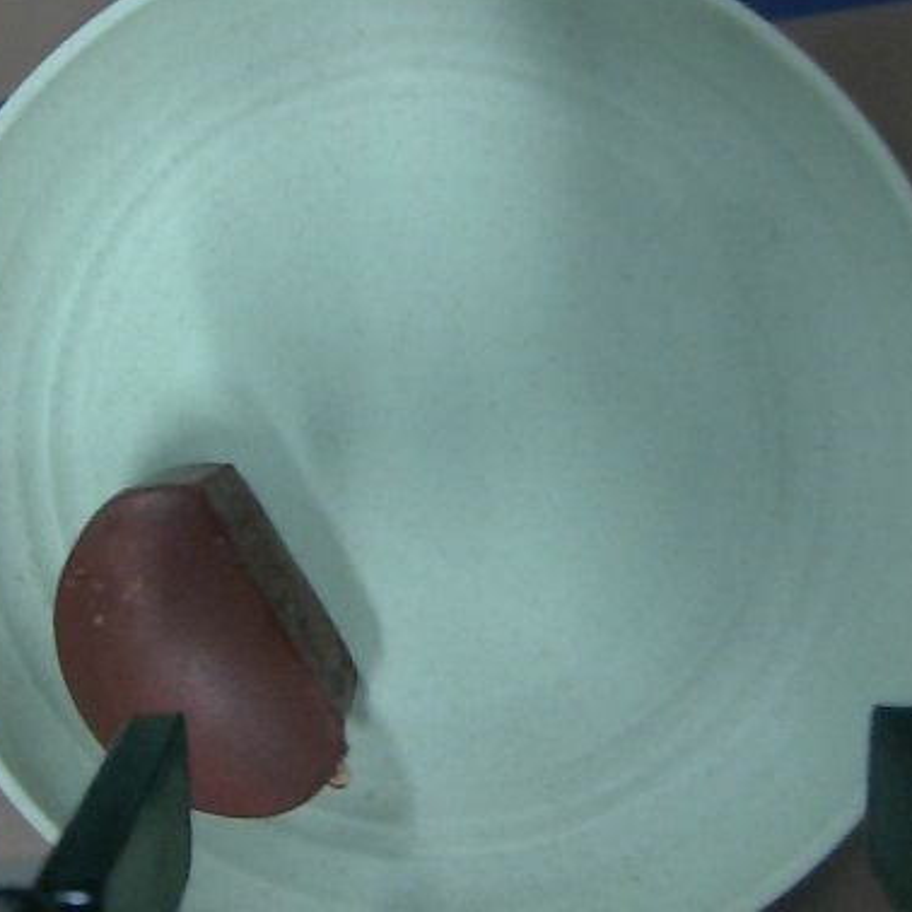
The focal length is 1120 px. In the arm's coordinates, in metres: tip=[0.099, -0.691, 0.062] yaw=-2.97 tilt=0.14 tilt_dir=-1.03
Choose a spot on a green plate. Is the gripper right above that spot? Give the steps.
Green plate: pixel (452, 223)
Where the gripper would land: (515, 633)
Error right in the picture ~ -0.010 m
Error up in the picture ~ 0.081 m
Picture right, in the arm's axes = (cos(yaw), sin(yaw)) = (cos(-2.97), sin(-2.97)) = (-0.985, -0.171)
Picture up, in the arm's axes = (-sin(yaw), cos(yaw)) = (0.171, -0.985)
Move = error right * picture right + error up * picture up = -0.010 * (-0.985, -0.171) + 0.081 * (0.171, -0.985) = (0.024, -0.078) m
New position = tip + move = (0.099, -0.691) + (0.024, -0.078) = (0.123, -0.769) m
Distance to move = sqrt(0.024**2 + (-0.078)**2) = 0.082 m
Lined up (within 0.02 m)? 0.082 >= 0.02, so no
